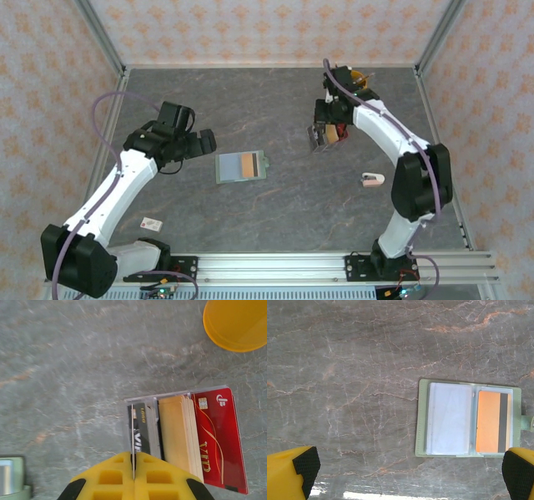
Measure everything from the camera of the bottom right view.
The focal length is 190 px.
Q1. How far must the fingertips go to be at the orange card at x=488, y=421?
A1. about 20.8 cm

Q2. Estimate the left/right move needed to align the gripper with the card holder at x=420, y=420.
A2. 1.3 cm right

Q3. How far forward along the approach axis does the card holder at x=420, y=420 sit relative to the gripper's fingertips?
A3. about 14.3 cm

